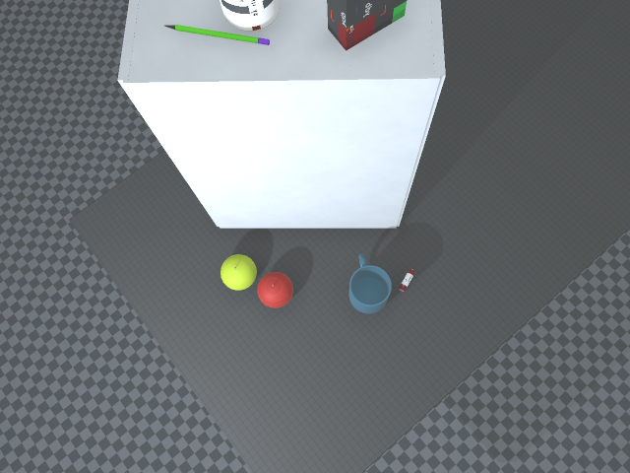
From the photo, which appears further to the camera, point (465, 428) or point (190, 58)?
point (465, 428)

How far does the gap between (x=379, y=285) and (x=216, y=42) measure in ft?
2.111

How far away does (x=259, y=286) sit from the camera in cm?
112.1

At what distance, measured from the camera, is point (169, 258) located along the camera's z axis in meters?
1.207

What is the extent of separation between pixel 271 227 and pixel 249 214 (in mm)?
90

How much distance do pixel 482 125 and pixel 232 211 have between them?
61.8cm

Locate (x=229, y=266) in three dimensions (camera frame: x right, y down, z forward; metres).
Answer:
(-0.176, 0.062, 1.123)

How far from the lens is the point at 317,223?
3.872ft

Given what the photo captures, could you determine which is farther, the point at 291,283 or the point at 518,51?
the point at 518,51

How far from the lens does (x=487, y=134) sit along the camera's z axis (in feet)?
4.142

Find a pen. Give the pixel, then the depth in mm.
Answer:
[220, 34], 688 mm

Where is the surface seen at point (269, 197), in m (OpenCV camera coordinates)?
(-0.088, -0.075, 1.042)

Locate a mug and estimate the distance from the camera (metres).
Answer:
[369, 288], 1.161 metres

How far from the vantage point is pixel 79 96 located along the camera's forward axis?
2382 mm

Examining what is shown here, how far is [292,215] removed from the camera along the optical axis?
113.5 centimetres

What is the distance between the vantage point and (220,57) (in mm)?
685

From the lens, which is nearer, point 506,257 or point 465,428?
point 506,257

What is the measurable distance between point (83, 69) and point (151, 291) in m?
1.654

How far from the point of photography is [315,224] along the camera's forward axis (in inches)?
46.72
